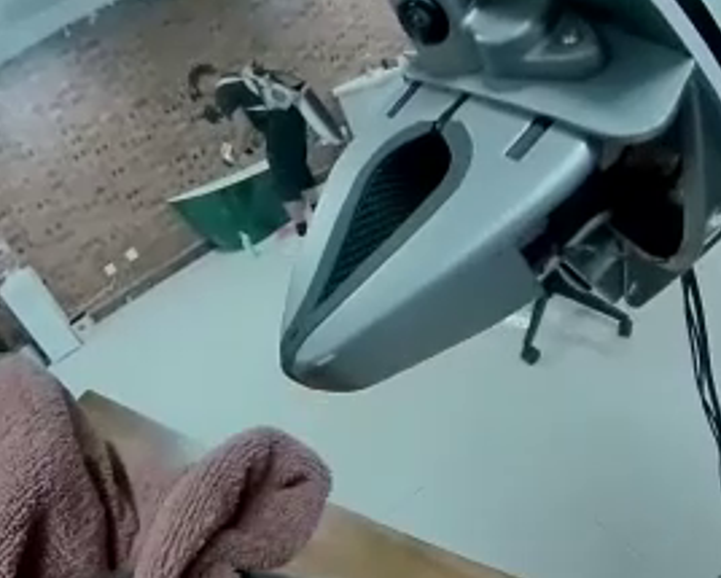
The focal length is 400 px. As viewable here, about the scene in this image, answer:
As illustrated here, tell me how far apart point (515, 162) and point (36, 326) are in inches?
141.50

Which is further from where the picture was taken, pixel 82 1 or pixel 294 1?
pixel 294 1

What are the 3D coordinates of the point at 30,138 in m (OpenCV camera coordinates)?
(-2.559, -1.401, 2.567)

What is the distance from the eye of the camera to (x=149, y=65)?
3084 mm

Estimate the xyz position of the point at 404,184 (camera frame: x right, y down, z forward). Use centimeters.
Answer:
(1.7, -3.8, 15.7)

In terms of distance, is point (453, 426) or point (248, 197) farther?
point (248, 197)

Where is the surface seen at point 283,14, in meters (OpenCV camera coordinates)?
(-0.544, -2.726, 3.752)

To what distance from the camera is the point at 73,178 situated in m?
2.848

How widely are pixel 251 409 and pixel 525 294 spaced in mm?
1771

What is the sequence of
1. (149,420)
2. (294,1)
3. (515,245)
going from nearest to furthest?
(515,245) → (149,420) → (294,1)

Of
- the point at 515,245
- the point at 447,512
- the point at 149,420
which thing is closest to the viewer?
the point at 515,245

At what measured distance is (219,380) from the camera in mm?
1966

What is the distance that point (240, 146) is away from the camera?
370.2 centimetres

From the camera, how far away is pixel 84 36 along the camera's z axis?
106.11 inches

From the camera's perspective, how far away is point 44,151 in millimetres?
2654

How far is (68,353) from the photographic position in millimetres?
2765

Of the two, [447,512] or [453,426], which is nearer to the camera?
[447,512]

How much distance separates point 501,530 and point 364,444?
1.778 ft

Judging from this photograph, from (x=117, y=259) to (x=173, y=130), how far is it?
129.1 cm

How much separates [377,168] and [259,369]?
6.325 ft

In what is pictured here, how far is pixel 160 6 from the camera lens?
3.040m

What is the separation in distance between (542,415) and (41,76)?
3988 millimetres

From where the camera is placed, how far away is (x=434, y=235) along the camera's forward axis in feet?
0.383
